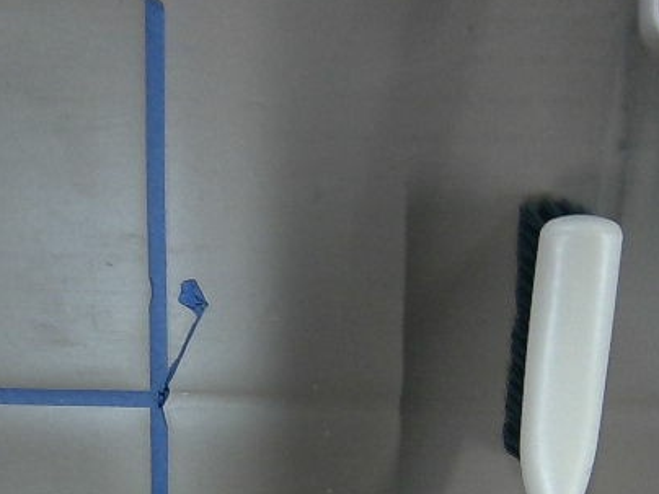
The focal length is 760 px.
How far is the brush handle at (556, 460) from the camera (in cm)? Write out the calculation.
True span ≈ 3.4 cm
Edges: (521, 457), (590, 464)
Apparent span = √((590 − 521)² + (464 − 457)²) = 69 px
Distance = focal length × true span ÷ apparent span = 760 × 3.4 ÷ 69 = 37.4 cm
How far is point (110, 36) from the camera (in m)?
0.392
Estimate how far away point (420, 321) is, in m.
0.423
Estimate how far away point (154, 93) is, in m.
0.398
